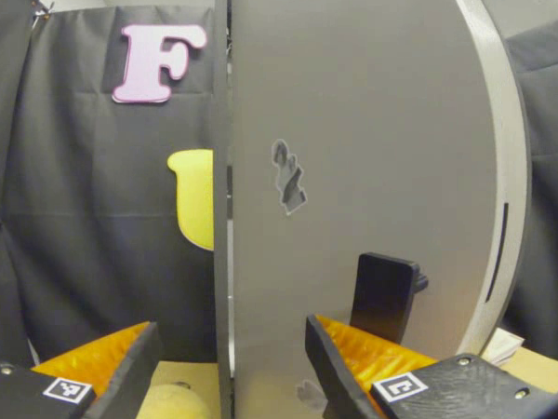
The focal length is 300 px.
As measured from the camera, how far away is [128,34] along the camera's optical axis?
2.384 feet

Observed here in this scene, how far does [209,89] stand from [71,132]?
0.454m

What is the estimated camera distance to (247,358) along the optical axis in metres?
0.323

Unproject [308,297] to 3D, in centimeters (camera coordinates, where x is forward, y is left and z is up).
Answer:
(23.0, -2.5, -8.0)

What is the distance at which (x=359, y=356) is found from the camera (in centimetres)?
11.2

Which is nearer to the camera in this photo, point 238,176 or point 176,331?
point 238,176

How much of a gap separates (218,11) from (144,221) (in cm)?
63.6

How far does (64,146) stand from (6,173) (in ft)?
0.720

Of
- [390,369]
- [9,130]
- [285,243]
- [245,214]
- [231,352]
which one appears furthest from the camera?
[9,130]

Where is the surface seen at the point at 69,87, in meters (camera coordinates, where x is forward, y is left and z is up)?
(0.670, 0.636, 0.411)

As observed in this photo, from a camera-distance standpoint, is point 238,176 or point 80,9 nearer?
point 238,176

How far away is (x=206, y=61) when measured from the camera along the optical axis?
826mm

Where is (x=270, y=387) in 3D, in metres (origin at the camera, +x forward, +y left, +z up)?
(0.283, 0.000, -0.232)

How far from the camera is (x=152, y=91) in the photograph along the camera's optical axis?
76.6cm

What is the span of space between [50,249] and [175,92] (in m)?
0.651

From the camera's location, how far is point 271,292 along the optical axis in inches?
10.83

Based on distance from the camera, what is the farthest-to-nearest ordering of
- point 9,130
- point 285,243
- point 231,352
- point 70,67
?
point 70,67, point 9,130, point 231,352, point 285,243

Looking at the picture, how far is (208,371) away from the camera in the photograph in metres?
0.764

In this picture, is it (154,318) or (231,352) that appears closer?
(231,352)

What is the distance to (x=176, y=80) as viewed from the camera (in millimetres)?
791

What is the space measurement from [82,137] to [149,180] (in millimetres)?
254

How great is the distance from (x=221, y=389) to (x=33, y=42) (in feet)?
4.091

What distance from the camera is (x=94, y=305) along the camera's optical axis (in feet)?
2.275
